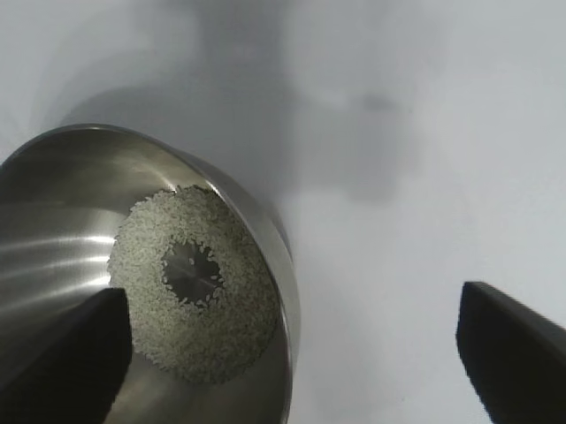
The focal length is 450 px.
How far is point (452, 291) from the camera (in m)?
0.253
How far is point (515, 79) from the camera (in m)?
0.237
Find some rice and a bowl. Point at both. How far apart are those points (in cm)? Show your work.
Rice: at (207, 339), depth ≈ 29.7 cm
Bowl: at (72, 185), depth ≈ 27.4 cm
Offset in the image plane ≈ 12.6 cm
Depth offset = 29.7 − 27.4 = 2.3 cm
Total distance = √(offset in the image plane² + depth offset²) = √(12.6² + 2.3²) = 12.8 cm
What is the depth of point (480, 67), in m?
0.242
